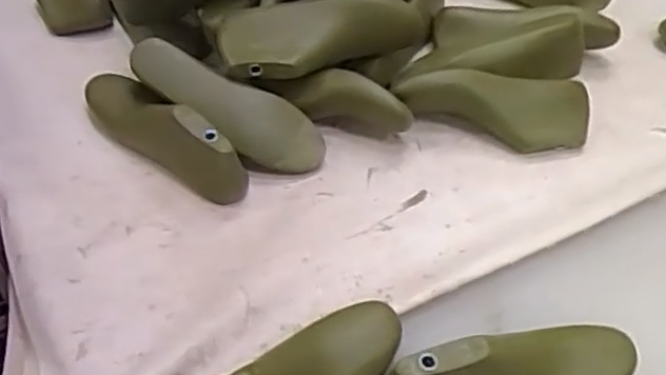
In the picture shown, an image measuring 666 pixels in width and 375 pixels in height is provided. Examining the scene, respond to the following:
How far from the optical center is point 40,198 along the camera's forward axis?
29.97 inches

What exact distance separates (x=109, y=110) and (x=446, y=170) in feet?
1.339

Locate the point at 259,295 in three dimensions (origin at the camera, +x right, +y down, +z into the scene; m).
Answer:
(-0.074, 0.109, 0.712)

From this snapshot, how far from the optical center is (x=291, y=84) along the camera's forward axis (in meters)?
0.824

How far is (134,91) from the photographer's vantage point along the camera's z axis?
849mm

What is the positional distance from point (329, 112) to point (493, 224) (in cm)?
23.5

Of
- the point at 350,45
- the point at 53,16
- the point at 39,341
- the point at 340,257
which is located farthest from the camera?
the point at 53,16

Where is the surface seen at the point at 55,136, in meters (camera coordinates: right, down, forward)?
(-0.321, -0.059, 0.814)

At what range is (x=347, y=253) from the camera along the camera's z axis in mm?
756

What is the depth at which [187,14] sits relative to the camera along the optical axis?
0.911 m

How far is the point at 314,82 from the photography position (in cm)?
82.8

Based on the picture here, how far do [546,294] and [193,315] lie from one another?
0.356 meters

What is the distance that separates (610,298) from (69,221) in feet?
1.866

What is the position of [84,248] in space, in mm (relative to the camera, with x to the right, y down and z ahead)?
(-260, 64, 738)

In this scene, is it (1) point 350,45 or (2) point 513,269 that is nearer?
(2) point 513,269

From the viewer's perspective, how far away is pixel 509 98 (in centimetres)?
84.4

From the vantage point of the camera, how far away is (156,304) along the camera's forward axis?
2.293 feet

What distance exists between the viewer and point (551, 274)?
2.404 ft

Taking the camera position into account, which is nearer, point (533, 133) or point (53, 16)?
point (533, 133)

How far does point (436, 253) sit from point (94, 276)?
35.7cm

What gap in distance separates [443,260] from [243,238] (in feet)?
0.703

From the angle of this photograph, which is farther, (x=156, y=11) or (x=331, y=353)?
(x=156, y=11)

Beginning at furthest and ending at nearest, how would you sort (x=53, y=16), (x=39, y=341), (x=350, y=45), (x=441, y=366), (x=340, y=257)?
(x=53, y=16), (x=350, y=45), (x=340, y=257), (x=39, y=341), (x=441, y=366)
